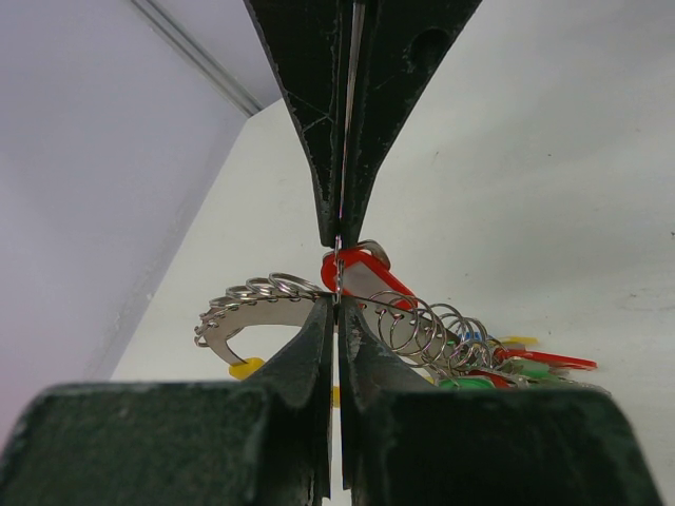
### Report the point-to-point distance between the spot at (299, 195) and the spot at (385, 26). Give it in millimetres. Reply in plain English.
The spot at (299, 195) and the spot at (385, 26) sit about 441 mm from each other.

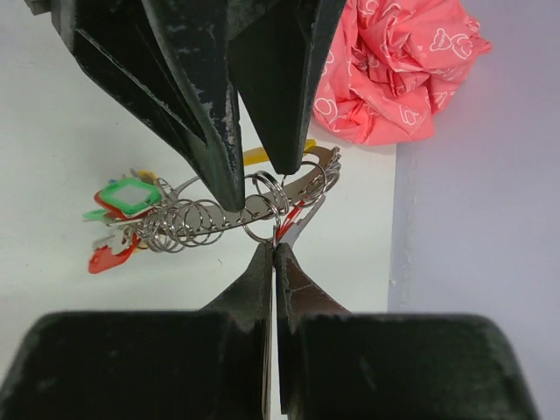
### Report the point-to-point distance between the spot at (390, 199) and the spot at (307, 71). Give it in millimetres. Reply in plain English.
The spot at (390, 199) and the spot at (307, 71) sit about 566 mm from each other.

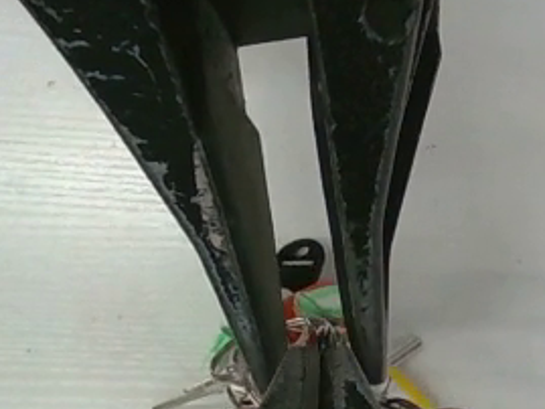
### Report the point-to-point distance between the spot at (108, 5) and the spot at (398, 63). Give it in millimetres. Reply in plain English.
The spot at (108, 5) and the spot at (398, 63) sit about 42 mm from each other.

